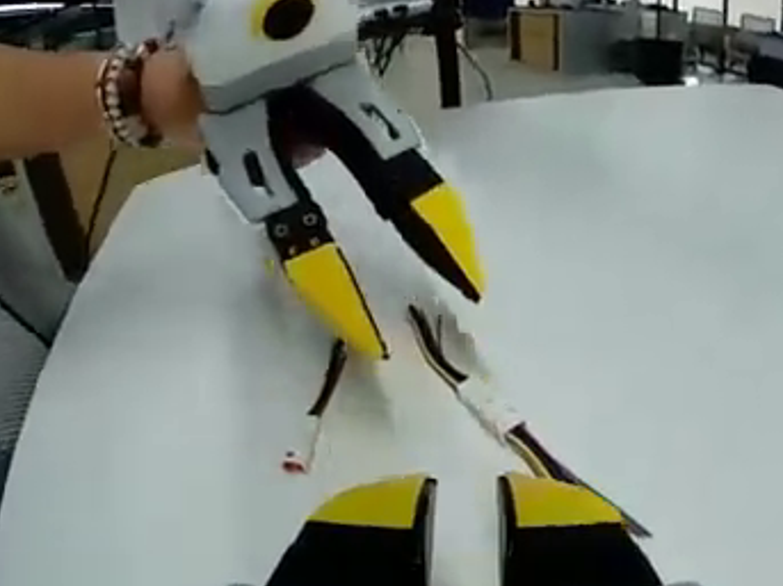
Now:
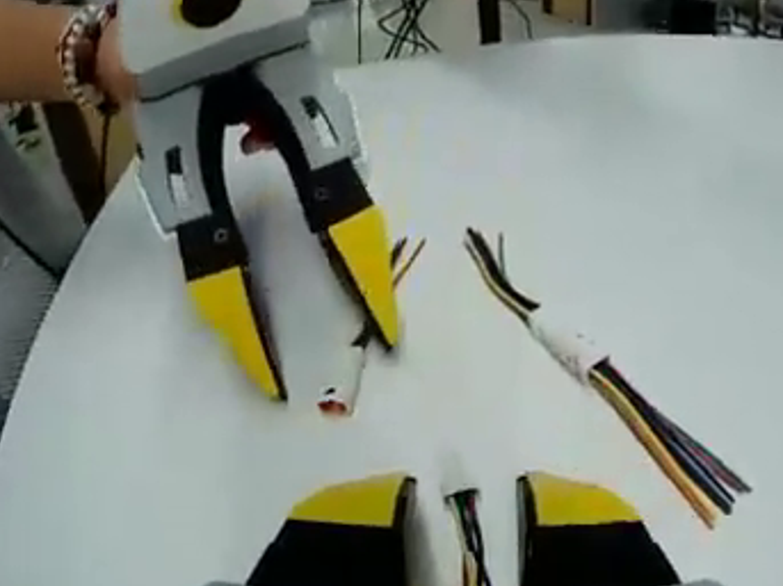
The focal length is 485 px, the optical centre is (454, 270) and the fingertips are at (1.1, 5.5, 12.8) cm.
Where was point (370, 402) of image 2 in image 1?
[326, 460]
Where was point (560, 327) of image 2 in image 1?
[485, 395]
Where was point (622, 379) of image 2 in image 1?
[534, 442]
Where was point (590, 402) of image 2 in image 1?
[508, 460]
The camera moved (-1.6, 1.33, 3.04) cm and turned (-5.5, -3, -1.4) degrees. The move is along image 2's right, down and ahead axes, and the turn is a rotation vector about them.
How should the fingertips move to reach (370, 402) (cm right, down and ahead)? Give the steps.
Same point in image 1: (326, 460)
Lens distortion: too large to triangulate
Estimated depth ≈ 15.9 cm
Right of the camera ≈ -2.8 cm
Down from the camera ≈ 4.5 cm
From the fingertips = (right, down, depth) - fingertips = (-2.8, 4.5, 15.9) - (1.1, 5.5, 12.8) = (-3.9, -1.0, 3.1) cm
Would closing now pinch that exact spot? no
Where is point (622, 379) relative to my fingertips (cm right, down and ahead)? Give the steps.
Same point in image 1: (534, 442)
Lens distortion: small
With the camera's turn undone = (534, 442) rotated by (5.5, 3, 1.4) degrees = (554, 395)
Shift in x = 554 - 622 = -68 px
Pixels from centre = 554 - 454 = 100 px
Depth = (focal length · move right - pixels from centre · move ahead) / shift = (485 · (-1.6) - 100 · 3.04) / (-68) = (-776 - 304) / (-68) = -1080 / (-68) = 15.9 cm
Right of the camera ≈ 5.8 cm
Down from the camera ≈ 3.8 cm
From the fingertips = (right, down, depth) - fingertips = (5.8, 3.8, 15.9) - (1.1, 5.5, 12.8) = (4.7, -1.7, 3.1) cm
Would closing now pinch that exact spot? no
